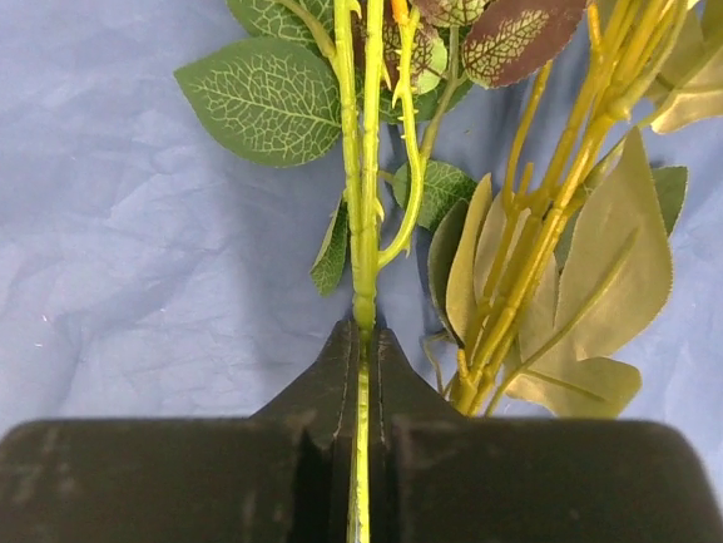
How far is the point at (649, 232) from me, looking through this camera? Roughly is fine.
The camera is 9 cm from the point at (649, 232).
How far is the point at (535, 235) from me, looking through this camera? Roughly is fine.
The camera is 12 cm from the point at (535, 235).
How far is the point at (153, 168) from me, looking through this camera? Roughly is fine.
The camera is 14 cm from the point at (153, 168).
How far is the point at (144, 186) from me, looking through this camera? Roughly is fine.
The camera is 14 cm from the point at (144, 186).
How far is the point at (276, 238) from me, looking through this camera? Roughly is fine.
The camera is 15 cm from the point at (276, 238).
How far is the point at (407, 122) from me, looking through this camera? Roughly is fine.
The camera is 13 cm from the point at (407, 122).
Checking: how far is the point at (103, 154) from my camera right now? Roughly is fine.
I'd say 14 cm.
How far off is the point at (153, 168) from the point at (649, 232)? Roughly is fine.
approx 13 cm
